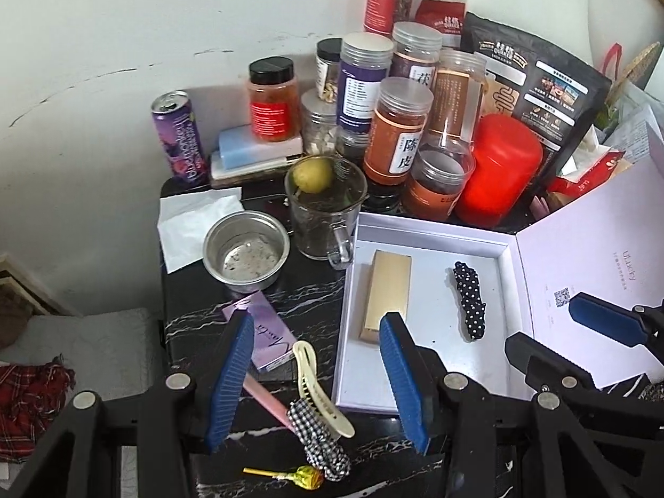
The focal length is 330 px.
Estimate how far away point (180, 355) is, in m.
0.33
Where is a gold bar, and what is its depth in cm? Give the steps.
Location: (386, 293)
Edges: (365, 295), (408, 302)
Size in the image = √((408 - 365)² + (302 - 295)²) = 44 px
Actual size ≈ 4.8 cm
Depth = focal length × actual size / size in the image = 330 × 4.8 / 44 = 36.0 cm
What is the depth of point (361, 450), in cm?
28.3
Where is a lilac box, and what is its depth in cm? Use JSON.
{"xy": [426, 240], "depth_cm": 40.9}
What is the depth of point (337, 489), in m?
0.26
